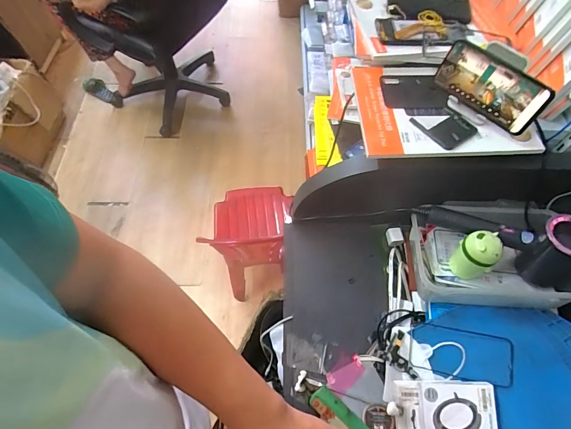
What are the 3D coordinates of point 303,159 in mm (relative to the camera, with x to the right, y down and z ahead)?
(83, -255, 1666)

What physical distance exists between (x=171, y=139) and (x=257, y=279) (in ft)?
2.962

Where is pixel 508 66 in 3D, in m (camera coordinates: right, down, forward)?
(0.307, -0.204, 0.490)

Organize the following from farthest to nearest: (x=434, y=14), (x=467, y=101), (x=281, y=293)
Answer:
(x=281, y=293), (x=434, y=14), (x=467, y=101)

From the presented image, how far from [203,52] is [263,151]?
0.899m

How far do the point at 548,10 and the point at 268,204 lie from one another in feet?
3.056

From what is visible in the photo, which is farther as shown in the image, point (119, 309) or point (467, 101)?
point (467, 101)

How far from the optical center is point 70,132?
6.044ft

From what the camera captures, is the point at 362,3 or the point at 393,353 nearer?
the point at 393,353

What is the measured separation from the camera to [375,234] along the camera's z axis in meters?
0.714

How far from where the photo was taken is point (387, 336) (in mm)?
607

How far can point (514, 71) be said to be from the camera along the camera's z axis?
1.598 feet

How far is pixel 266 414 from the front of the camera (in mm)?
377

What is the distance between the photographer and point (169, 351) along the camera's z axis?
360 millimetres

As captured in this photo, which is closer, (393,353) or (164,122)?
(393,353)

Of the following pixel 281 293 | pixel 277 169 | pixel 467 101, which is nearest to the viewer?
pixel 467 101

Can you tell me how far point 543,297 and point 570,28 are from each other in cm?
40.4

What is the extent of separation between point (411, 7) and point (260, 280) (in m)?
1.087

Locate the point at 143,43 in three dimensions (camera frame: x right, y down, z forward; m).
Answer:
(-0.598, -0.720, 1.513)

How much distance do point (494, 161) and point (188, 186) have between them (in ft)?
4.800

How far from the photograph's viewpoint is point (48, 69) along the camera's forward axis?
2048mm

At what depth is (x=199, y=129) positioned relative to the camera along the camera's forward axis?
6.094 ft

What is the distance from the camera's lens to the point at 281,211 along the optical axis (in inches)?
51.95
